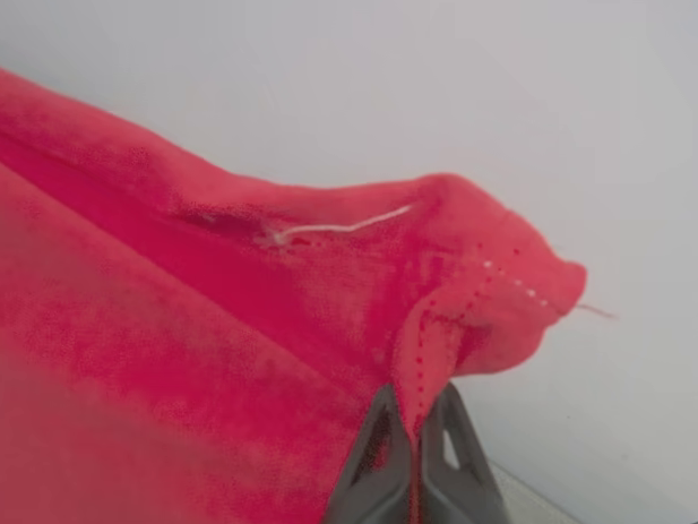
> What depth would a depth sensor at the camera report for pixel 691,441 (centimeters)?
The depth at pixel 691,441 is 48.0 centimeters.
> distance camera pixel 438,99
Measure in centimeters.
The z-distance from the camera to pixel 438,99 is 39.7 centimeters.
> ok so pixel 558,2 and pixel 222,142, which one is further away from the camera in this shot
Between pixel 558,2 and pixel 222,142, the object deeper in the scene is pixel 222,142.
